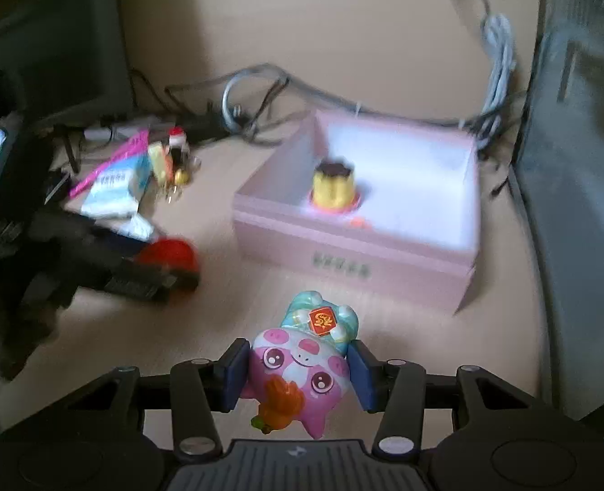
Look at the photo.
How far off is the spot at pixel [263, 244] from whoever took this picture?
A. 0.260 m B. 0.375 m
A.
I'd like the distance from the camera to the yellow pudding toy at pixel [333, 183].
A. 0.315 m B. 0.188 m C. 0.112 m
A.
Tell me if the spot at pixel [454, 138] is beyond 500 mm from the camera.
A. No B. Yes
A.
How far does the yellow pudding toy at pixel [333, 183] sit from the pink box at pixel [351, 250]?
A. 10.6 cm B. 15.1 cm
A.
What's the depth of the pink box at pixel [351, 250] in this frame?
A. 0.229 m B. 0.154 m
A.
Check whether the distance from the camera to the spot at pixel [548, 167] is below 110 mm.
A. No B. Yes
A.
